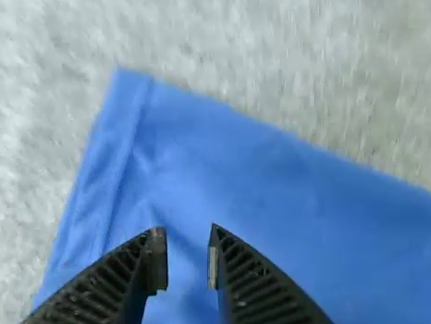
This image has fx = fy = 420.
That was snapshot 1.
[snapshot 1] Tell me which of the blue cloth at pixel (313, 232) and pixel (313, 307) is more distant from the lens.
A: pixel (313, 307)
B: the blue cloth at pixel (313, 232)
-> B: the blue cloth at pixel (313, 232)
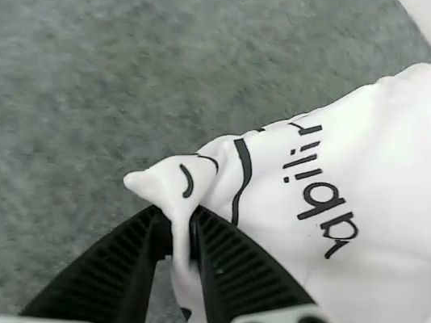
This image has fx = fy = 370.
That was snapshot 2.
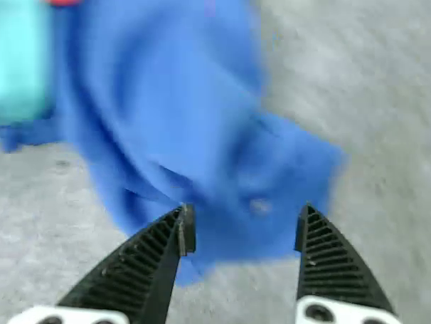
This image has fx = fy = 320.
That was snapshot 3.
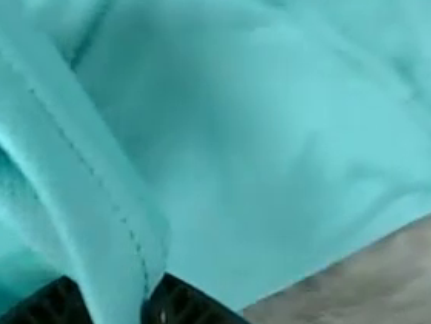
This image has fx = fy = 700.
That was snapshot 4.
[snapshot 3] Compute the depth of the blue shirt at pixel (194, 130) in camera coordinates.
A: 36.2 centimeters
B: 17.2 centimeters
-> B: 17.2 centimeters
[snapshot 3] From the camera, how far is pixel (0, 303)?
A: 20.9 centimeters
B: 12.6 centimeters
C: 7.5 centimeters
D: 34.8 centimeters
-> A: 20.9 centimeters
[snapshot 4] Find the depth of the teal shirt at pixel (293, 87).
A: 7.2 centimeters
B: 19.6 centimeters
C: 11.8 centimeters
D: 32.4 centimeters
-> B: 19.6 centimeters
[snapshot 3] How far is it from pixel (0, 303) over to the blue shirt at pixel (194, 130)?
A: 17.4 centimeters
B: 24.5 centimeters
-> A: 17.4 centimeters
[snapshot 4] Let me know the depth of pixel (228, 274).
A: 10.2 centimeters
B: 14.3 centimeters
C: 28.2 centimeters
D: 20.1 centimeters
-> D: 20.1 centimeters
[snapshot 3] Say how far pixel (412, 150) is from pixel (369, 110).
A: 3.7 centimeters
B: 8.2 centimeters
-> A: 3.7 centimeters
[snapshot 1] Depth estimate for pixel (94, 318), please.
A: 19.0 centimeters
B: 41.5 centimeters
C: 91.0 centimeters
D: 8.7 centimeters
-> D: 8.7 centimeters
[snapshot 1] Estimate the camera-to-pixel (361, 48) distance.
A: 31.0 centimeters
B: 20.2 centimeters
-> B: 20.2 centimeters
